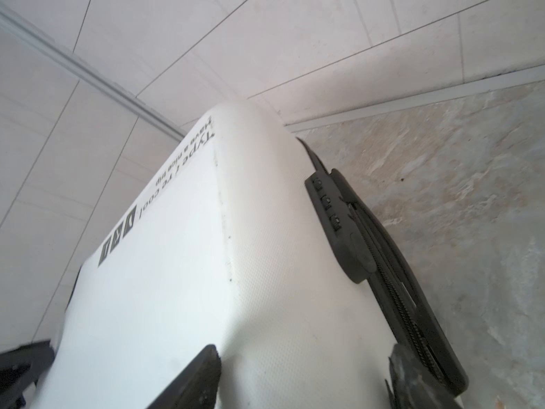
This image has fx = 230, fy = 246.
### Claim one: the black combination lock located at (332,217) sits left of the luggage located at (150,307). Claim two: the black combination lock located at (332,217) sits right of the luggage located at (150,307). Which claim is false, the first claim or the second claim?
The first claim.

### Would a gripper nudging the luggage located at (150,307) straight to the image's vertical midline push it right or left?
Right.

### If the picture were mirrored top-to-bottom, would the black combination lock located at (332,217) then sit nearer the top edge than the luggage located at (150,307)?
No.

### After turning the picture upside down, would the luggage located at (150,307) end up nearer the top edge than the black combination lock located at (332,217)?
Yes.

